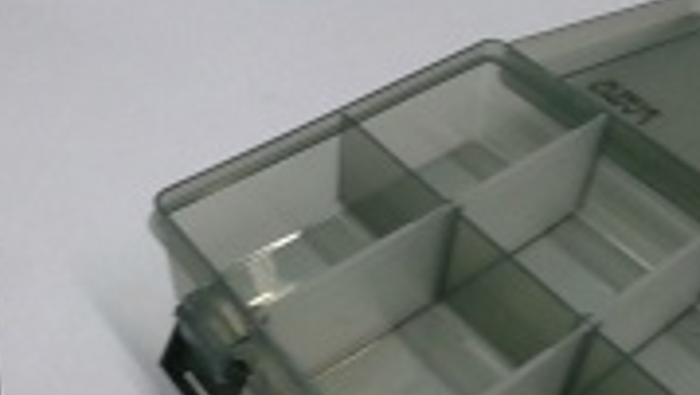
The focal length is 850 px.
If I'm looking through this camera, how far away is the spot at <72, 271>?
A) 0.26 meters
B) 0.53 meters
A
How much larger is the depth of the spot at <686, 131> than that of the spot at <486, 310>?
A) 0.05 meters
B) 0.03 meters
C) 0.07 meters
C
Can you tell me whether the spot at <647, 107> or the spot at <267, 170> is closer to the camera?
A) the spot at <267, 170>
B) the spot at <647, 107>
A
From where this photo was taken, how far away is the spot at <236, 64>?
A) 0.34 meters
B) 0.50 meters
A
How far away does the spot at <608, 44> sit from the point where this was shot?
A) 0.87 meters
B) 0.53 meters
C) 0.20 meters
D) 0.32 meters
D
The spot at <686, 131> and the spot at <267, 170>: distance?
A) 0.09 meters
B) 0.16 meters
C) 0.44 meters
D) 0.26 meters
B
